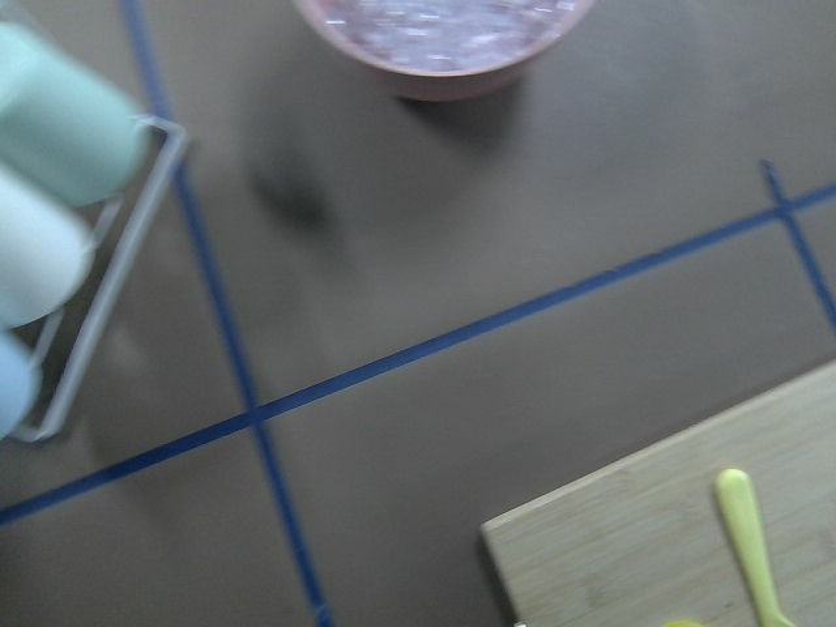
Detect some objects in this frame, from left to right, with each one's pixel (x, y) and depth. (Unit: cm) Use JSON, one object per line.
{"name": "light blue cup", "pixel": [20, 376], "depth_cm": 31.8}
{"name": "white cup", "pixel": [47, 251], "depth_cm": 31.8}
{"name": "light blue cup", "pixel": [68, 129], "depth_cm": 29.9}
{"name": "pink bowl", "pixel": [413, 84], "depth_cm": 38.6}
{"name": "wooden cutting board", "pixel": [640, 540], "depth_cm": 39.2}
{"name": "light green spoon", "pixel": [737, 499], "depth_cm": 39.6}

